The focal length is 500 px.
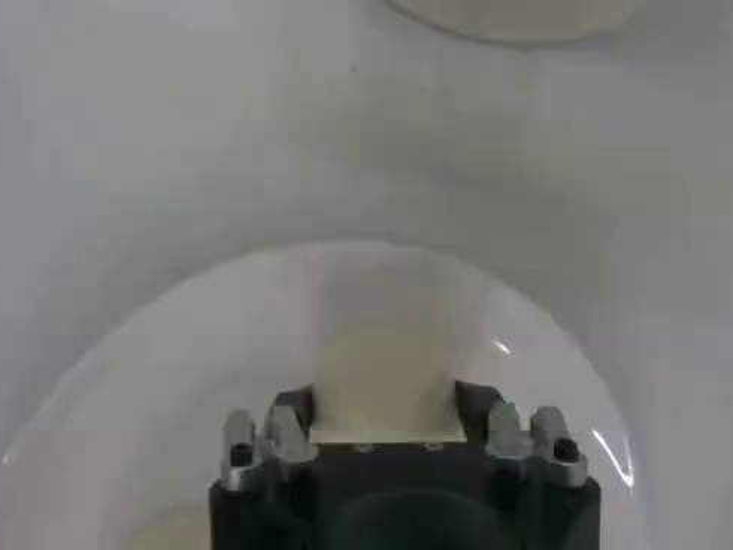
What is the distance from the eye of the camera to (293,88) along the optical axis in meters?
0.237

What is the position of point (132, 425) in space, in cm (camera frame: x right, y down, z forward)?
(-10.1, 6.4, 21.0)

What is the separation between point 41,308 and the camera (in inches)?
8.21

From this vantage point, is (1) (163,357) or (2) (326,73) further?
(2) (326,73)

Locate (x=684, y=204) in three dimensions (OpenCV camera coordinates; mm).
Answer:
(184, -41, 284)

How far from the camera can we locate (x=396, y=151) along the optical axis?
247 mm

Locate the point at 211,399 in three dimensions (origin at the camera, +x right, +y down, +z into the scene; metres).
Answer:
(-0.069, 0.056, 0.220)

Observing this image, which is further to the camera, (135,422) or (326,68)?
(326,68)

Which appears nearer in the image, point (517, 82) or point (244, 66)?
point (244, 66)

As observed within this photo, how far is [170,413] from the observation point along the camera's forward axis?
8.45 inches

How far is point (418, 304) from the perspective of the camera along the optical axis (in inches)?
9.31

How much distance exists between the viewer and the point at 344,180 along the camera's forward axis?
241 millimetres

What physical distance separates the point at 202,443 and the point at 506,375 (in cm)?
14.7

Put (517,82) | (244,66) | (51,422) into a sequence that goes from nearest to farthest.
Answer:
1. (51,422)
2. (244,66)
3. (517,82)

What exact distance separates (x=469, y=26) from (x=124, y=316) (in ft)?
0.700

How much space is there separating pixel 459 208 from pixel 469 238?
0.016m

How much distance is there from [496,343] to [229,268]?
0.132m

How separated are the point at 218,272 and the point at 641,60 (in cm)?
26.0

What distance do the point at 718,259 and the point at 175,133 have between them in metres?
0.305

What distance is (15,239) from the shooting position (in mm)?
208

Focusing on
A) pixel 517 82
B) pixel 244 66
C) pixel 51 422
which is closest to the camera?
pixel 51 422

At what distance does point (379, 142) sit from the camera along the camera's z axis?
246mm

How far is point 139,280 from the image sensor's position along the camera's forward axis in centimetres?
21.8
